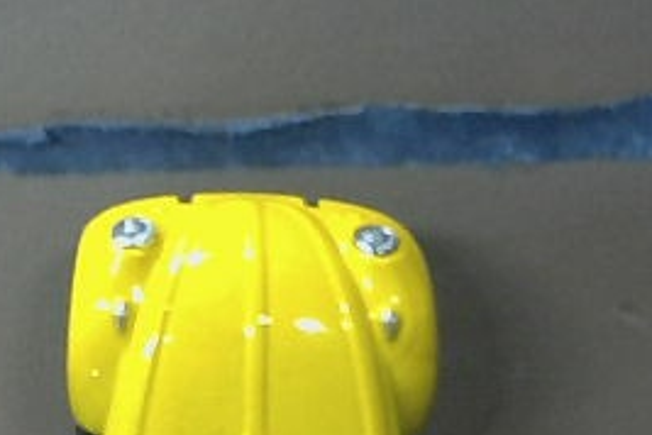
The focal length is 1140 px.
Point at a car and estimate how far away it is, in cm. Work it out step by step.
Location: (247, 328)
Edges: (72, 410), (418, 431)
Size in pixels = √((418 - 72)² + (431 - 410)²) = 347 px
Real size ≈ 4.2 cm
Distance = focal length · real size / size in pixels = 1140 · 4.2 / 347 = 13.8 cm
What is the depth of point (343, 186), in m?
0.174
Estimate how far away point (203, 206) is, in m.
0.143
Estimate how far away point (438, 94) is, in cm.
17.4
